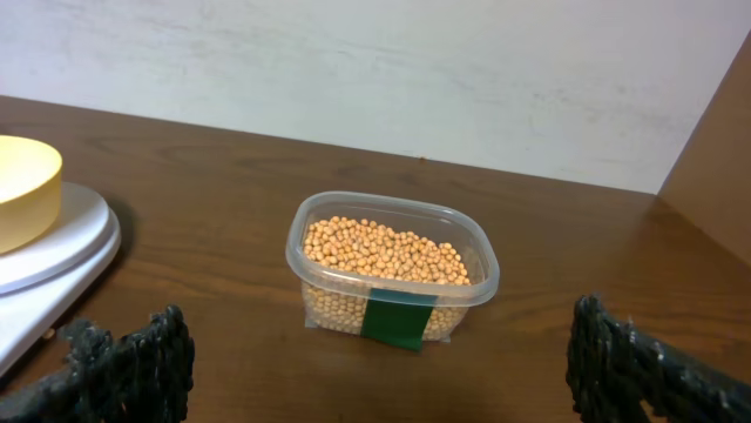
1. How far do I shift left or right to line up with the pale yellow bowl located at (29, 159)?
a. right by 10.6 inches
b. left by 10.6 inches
b
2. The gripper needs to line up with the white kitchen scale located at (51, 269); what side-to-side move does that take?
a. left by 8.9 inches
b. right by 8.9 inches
a
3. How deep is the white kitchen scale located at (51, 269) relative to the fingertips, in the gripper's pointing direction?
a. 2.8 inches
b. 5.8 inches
b
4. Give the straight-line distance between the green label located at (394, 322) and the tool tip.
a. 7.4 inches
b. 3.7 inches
a
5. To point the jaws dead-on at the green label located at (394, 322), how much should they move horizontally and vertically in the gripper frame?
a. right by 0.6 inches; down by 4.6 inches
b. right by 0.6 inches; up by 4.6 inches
a
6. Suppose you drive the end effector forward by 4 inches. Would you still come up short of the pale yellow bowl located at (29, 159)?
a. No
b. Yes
b
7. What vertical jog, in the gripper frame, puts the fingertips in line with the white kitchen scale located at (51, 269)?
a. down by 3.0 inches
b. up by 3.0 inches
a
